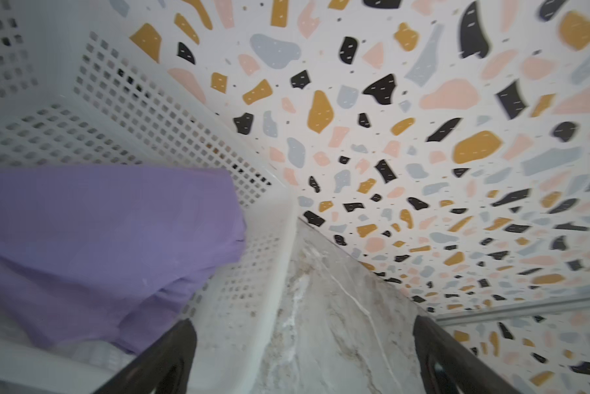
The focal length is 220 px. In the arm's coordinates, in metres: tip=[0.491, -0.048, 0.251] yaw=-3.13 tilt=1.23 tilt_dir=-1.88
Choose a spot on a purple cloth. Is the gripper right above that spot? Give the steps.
Purple cloth: at (113, 240)
Spot straight below the gripper: (154, 365)
Offset right in the image ~ -0.079 m
Offset up in the image ~ 0.088 m
Image right, in the arm's axes = (cos(yaw), sin(yaw)) = (cos(-3.13), sin(-3.13)) = (-1.000, -0.012)
Image up, in the arm's axes = (-sin(yaw), cos(yaw)) = (0.012, -1.000)
Move = offset right * image right + offset up * image up = -0.079 * (-1.000, -0.012) + 0.088 * (0.012, -1.000) = (0.080, -0.087) m
Goal = tip + move = (0.491, -0.048) + (0.080, -0.087) = (0.571, -0.135) m
Distance to move = sqrt(0.080**2 + (-0.087)**2) = 0.118 m
Lined up (within 0.02 m)? 0.118 >= 0.02, so no
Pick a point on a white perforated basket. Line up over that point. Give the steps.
White perforated basket: at (89, 103)
Spot straight below the gripper: (154, 365)
Offset right in the image ~ -0.162 m
Offset up in the image ~ 0.235 m
Image right, in the arm's axes = (cos(yaw), sin(yaw)) = (cos(-3.13), sin(-3.13)) = (-1.000, -0.012)
Image up, in the arm's axes = (-sin(yaw), cos(yaw)) = (0.012, -1.000)
Move = offset right * image right + offset up * image up = -0.162 * (-1.000, -0.012) + 0.235 * (0.012, -1.000) = (0.165, -0.233) m
Goal = tip + move = (0.491, -0.048) + (0.165, -0.233) = (0.656, -0.281) m
Distance to move = sqrt(0.165**2 + (-0.233)**2) = 0.286 m
Already lined up (within 0.02 m)? 0.286 >= 0.02, so no
